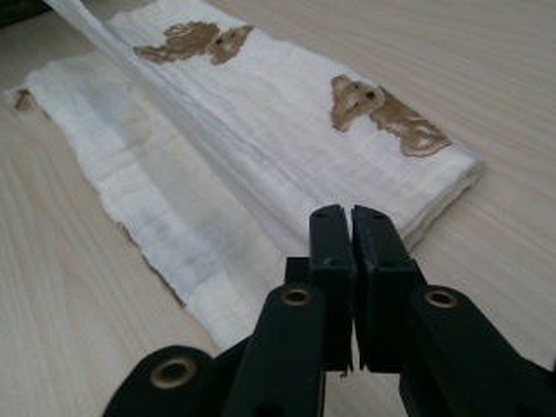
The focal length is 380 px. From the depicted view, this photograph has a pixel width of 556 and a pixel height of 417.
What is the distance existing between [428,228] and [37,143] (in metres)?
0.232

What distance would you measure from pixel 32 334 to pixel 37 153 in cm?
12.0

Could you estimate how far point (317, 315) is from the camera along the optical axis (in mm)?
64

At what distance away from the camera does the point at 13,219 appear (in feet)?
0.669

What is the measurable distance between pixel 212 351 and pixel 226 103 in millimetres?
152

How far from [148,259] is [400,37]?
0.215 metres

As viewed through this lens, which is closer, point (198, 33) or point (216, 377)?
point (216, 377)

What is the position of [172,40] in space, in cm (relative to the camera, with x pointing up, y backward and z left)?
(12.8, -29.4, 7.9)

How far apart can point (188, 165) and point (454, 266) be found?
0.461 feet

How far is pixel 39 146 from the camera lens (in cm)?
23.9

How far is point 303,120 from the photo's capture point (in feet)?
0.702

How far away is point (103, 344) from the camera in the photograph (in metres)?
0.152

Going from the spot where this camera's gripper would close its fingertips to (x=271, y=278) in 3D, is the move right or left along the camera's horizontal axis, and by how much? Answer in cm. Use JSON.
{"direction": "left", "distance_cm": 2.0}

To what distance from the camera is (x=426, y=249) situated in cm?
15.3

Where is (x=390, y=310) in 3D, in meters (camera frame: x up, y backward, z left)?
(-0.020, -0.071, -0.022)

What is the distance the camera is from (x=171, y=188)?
0.198 metres

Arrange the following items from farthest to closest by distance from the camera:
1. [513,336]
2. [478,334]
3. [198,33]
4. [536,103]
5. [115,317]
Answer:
[198,33] → [536,103] → [115,317] → [513,336] → [478,334]

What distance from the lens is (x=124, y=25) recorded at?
0.323m

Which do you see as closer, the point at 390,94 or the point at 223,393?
the point at 223,393

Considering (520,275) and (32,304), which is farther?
(32,304)

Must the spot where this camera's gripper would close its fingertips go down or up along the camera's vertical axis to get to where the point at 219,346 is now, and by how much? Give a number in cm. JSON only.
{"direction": "down", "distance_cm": 4.4}

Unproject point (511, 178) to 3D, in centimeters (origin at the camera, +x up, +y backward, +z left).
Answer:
(1.4, -16.8, -11.0)

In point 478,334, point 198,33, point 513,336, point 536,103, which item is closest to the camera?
point 478,334

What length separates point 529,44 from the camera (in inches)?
9.03

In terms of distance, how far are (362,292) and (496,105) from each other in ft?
0.580

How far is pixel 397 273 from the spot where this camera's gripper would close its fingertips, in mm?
41

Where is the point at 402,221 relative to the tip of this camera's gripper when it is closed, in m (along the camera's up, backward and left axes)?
(0.001, -0.043, -0.034)
